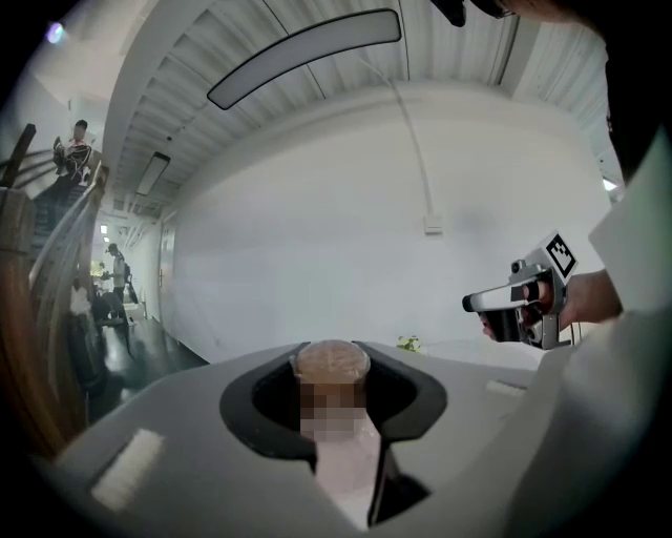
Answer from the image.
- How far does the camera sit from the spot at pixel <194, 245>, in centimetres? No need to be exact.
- 157 cm
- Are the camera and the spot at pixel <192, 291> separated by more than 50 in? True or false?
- True
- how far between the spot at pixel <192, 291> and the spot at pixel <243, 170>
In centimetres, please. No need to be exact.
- 152 cm
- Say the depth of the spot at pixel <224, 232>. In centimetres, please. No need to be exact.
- 133 cm
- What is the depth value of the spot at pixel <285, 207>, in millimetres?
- 1081 mm
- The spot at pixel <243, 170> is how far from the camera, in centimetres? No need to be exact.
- 132 cm
